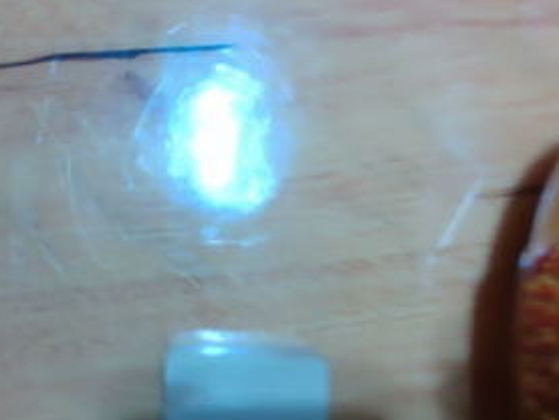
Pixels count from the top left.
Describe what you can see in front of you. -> A light wood-grain surface fills most of the view, with pale scuffs, a dark line and a bright bluish-white glare on it. A pale blue-green object with rounded corners pokes in at the bottom edge. At the right edge is part of an object with a textured orange-red area, with a brown shadow beside it.
Please compare the spot at pixel (190, 364) and the spot at pixel (267, 265) and say which is nearer to the camera. -> spot at pixel (190, 364)
How far into the scene is the point at (247, 404), counting from the camera (inches)? Digits only. -> 10.9
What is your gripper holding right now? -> Nothing can be seen held in the gripper in this view.
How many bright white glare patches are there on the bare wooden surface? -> One.
